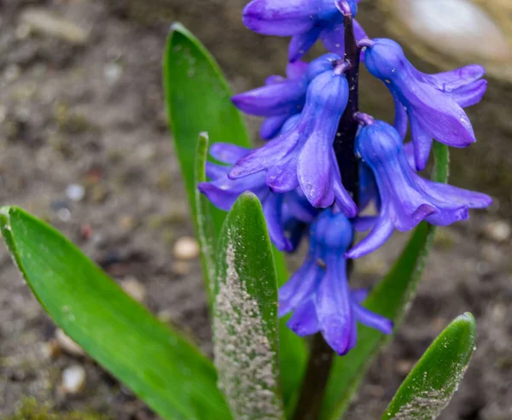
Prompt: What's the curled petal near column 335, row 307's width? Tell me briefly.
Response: Somewhere near 0.008 m.

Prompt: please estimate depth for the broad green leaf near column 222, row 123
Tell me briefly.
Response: Estimated at 0.256 m.

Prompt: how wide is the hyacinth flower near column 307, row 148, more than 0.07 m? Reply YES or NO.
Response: NO

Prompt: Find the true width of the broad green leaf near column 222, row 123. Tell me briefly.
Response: About 0.019 m across.

